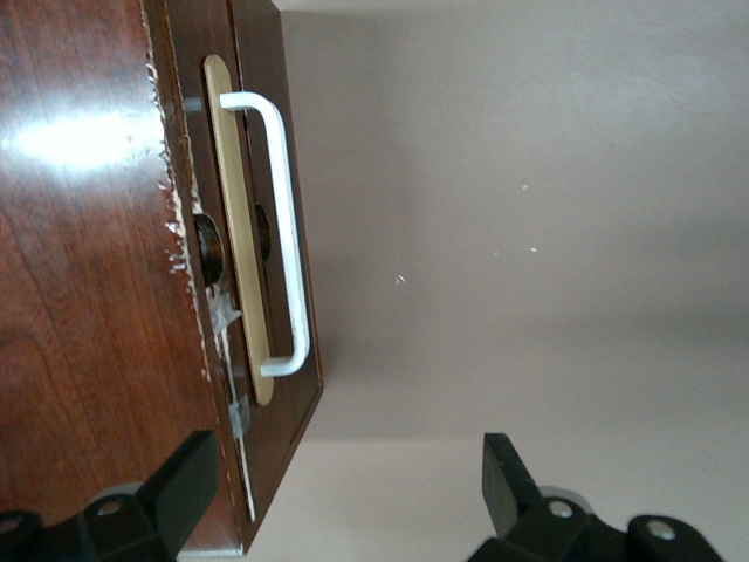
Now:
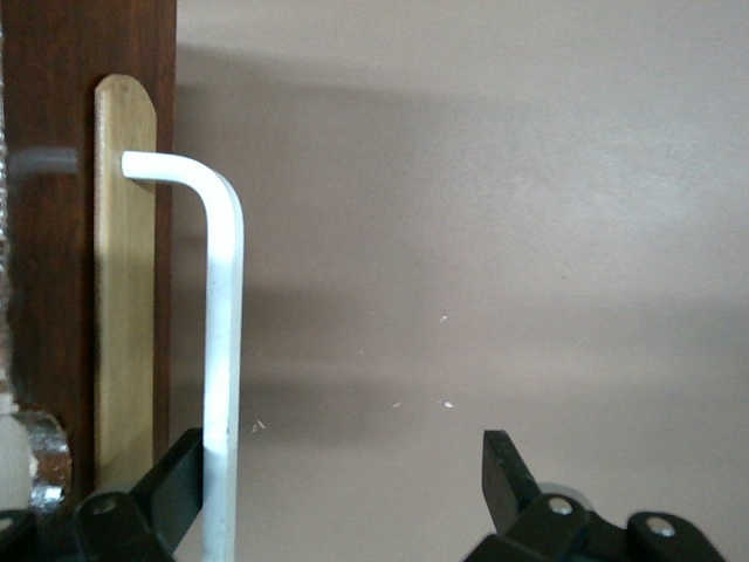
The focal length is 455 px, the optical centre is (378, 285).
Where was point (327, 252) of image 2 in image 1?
[437, 148]
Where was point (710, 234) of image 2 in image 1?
[729, 94]
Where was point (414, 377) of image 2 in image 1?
[507, 231]
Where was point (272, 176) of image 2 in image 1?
[392, 98]
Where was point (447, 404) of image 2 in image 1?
[532, 248]
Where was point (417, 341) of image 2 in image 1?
[506, 205]
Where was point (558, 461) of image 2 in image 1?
[616, 281]
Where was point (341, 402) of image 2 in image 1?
[456, 255]
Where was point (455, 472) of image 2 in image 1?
[541, 296]
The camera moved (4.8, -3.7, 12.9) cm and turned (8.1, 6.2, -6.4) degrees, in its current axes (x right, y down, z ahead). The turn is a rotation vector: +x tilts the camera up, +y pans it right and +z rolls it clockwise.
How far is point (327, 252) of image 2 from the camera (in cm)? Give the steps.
Same point in image 1: (437, 148)
Lens distortion: small
Without the rotation = (437, 148) rotated by (-8.1, -6.2, 6.4) degrees = (397, 221)
Shift in x = 397 − 327 = 70 px
Pixels from centre = 397 − 378 = 19 px
Depth = (focal length × move right − pixels from centre × move ahead) / shift = (455 × 4.8 − 19 × 12.9) / 70 = (2184 − 245.1) / 70 = 1938.9 / 70 = 27.7 cm
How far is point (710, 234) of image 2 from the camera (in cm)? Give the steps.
Same point in image 1: (729, 94)
Lens distortion: small
Without the rotation = (729, 94) rotated by (-8.1, -6.2, 6.4) degrees = (658, 209)
Shift in x = 658 − 710 = -52 px
Pixels from centre = 658 − 378 = 280 px
Depth = (focal length × move right − pixels from centre × move ahead) / shift = (455 × 4.8 − 280 × 12.9) / (-52) = (2184 − 3612) / (-52) = -1428 / (-52) = 27.5 cm
